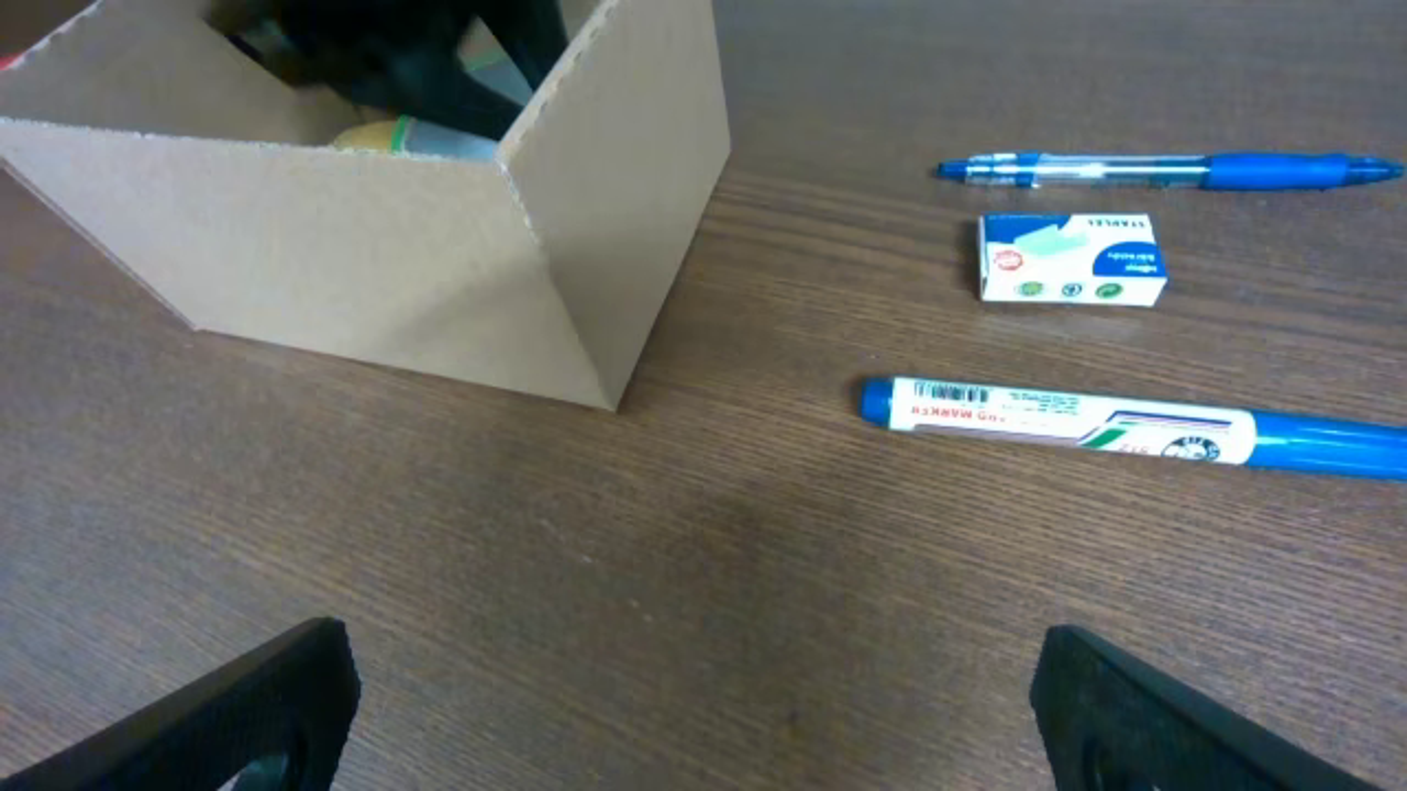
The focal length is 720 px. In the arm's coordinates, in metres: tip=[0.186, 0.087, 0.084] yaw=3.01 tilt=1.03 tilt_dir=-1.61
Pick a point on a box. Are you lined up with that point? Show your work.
Box: at (1082, 260)
Spot straight below the gripper: (758, 753)
Error right in the picture ≈ 0.109 m
Error up in the picture ≈ 0.135 m
Picture right, in the arm's axes = (cos(yaw), sin(yaw)) = (cos(3.01), sin(3.01)) = (-0.991, 0.131)
Picture up, in the arm's axes = (-sin(yaw), cos(yaw)) = (-0.131, -0.991)
Move = error right * picture right + error up * picture up = 0.109 * (-0.991, 0.131) + 0.135 * (-0.131, -0.991) = (-0.126, -0.120) m
New position = tip + move = (0.186, 0.087) + (-0.126, -0.120) = (0.060, -0.033) m
Length of the move = sqrt((-0.126)^2 + (-0.120)^2) = 0.174 m
Lined up (within 0.02 m)? 0.174 >= 0.02, so no
